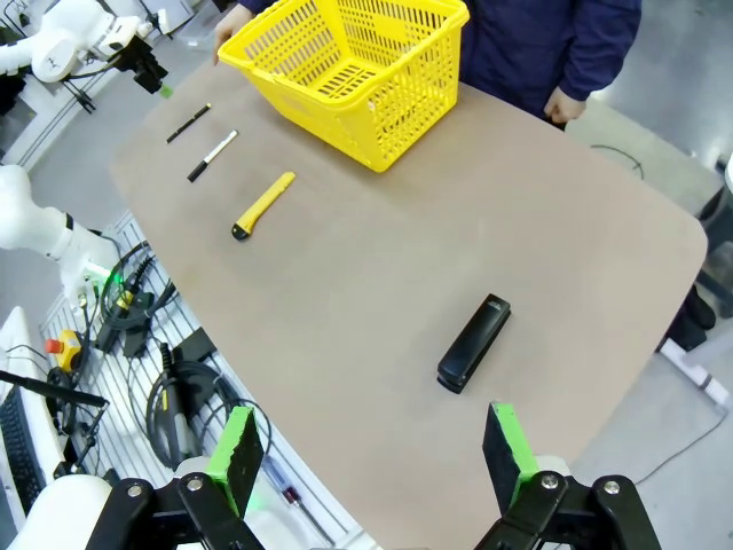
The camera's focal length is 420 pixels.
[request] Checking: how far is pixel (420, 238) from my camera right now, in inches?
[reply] 22.4
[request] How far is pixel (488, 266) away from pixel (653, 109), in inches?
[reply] 60.7
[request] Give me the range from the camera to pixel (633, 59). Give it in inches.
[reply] 57.1
